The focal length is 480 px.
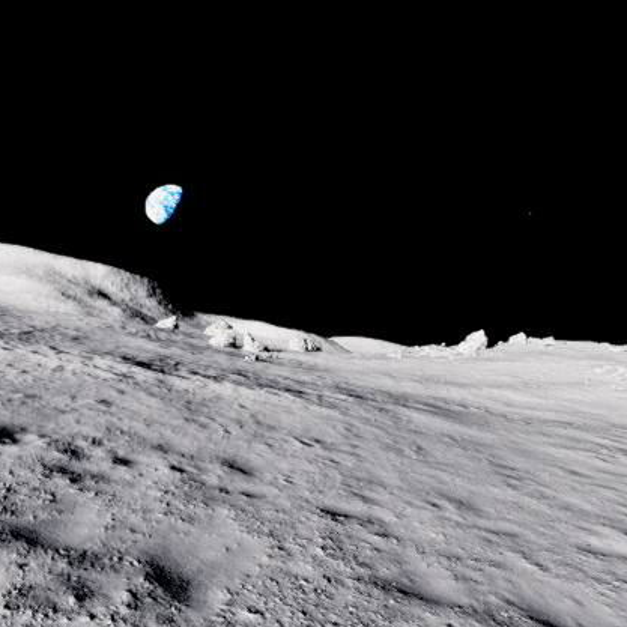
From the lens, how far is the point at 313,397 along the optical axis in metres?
20.9

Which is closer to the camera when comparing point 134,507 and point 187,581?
point 187,581

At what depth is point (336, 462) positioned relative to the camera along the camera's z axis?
10.8 m

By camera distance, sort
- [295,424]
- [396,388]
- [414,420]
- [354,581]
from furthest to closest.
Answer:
[396,388] → [414,420] → [295,424] → [354,581]

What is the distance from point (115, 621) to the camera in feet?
14.8

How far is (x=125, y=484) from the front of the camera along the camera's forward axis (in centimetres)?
770

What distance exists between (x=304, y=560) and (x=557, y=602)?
3038 millimetres

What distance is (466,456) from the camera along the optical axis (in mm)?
13263

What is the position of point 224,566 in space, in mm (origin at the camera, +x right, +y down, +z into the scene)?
(-887, 2676, 5682)

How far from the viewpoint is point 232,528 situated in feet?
21.9

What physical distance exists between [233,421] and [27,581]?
8.52 m

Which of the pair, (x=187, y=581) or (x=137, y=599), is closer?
(x=137, y=599)

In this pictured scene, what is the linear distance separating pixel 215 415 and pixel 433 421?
29.4 ft

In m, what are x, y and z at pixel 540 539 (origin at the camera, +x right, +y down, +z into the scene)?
(3.73, 3.66, 7.88)

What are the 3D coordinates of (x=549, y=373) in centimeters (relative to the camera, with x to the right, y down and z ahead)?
(2160, 556, 4222)

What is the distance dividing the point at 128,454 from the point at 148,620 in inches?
194

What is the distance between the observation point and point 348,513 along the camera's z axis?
7836 mm

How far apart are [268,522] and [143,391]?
32.7 feet

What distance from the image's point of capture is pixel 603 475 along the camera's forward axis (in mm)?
13149

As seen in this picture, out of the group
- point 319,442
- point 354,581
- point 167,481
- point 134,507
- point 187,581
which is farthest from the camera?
point 319,442

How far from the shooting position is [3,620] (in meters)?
4.36

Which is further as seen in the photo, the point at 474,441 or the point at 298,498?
the point at 474,441

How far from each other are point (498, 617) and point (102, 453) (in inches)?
263
